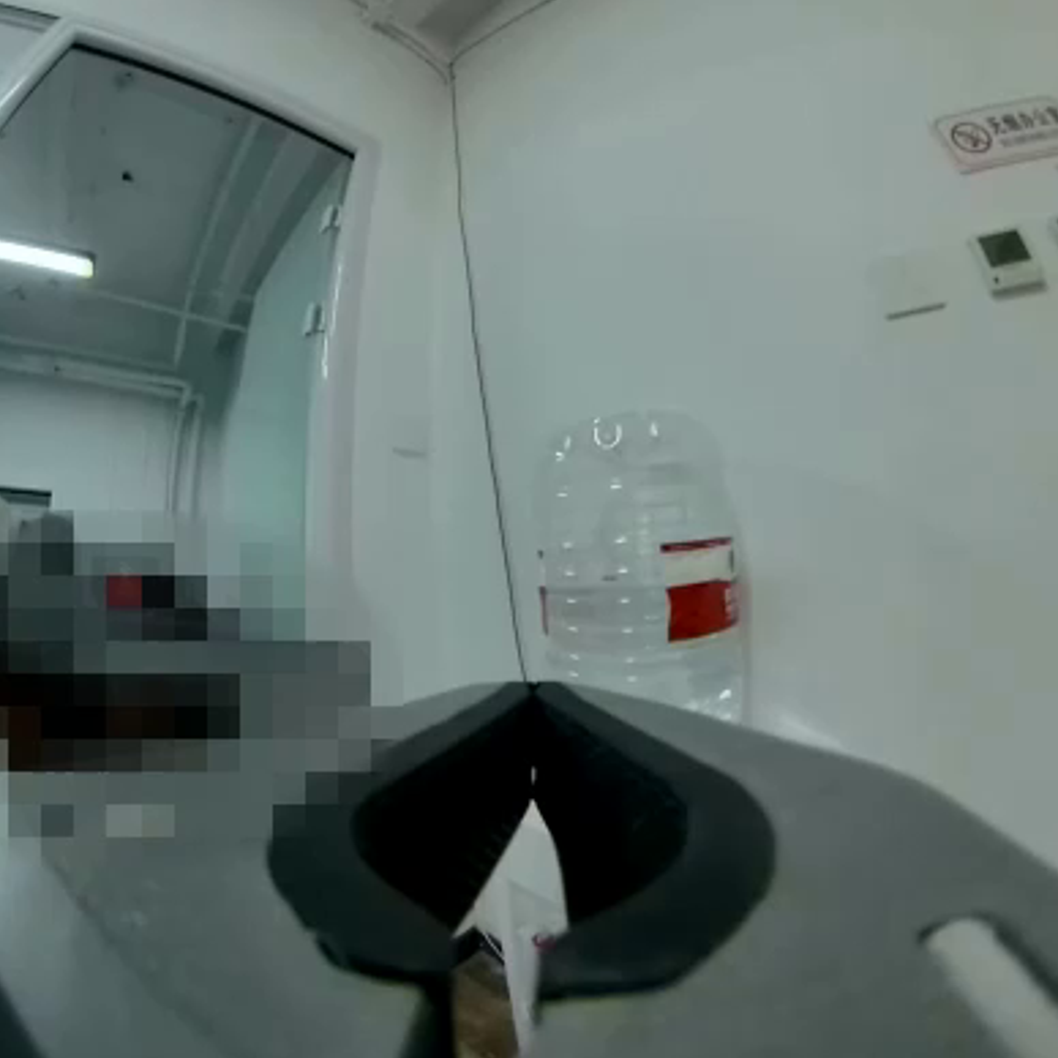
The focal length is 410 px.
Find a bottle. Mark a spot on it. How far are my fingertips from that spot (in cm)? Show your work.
Where the fingertips would meet: pixel (510, 668), depth ≈ 10.7 cm
Bottle: pixel (639, 603), depth ≈ 41.2 cm
Ahead = object depth - fingertip depth = 41.2 - 10.7 = 30.5 cm
Right of the fingertips ≈ 11.5 cm
Down from the fingertips ≈ 8.2 cm
Distance = sqrt(ahead^2 + right^2 + down^2) = sqrt(30.5^2 + 11.5^2 + 8.2^2) = 33.6 cm
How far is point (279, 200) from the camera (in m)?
1.977
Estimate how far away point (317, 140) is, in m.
0.980
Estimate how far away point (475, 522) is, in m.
0.909
